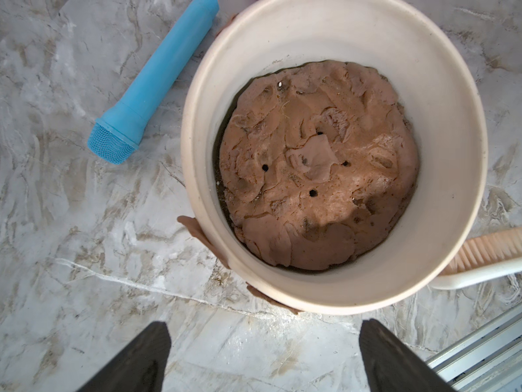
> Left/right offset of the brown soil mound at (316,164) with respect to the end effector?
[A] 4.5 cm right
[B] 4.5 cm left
A
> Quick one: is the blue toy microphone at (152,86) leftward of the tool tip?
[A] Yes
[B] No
A
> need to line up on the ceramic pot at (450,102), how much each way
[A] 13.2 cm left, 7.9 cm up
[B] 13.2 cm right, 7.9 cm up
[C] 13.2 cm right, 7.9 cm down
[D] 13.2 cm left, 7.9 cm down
B
